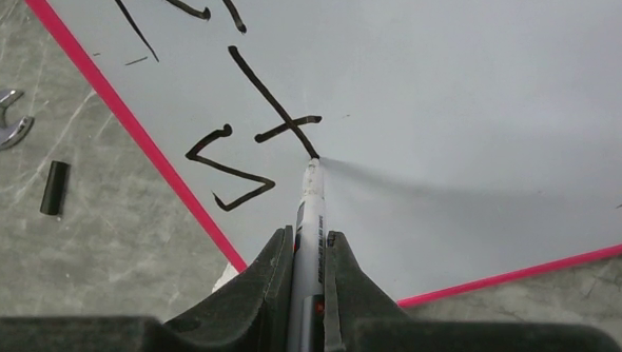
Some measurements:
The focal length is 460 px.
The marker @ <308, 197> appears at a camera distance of 6.3 inches.
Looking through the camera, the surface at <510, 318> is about 10.1 inches away.
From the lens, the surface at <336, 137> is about 7.2 inches away.
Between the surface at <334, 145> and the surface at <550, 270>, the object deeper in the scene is the surface at <550, 270>.
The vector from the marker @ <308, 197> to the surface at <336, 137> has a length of 1.4 inches.
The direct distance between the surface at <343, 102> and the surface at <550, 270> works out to 6.7 inches.
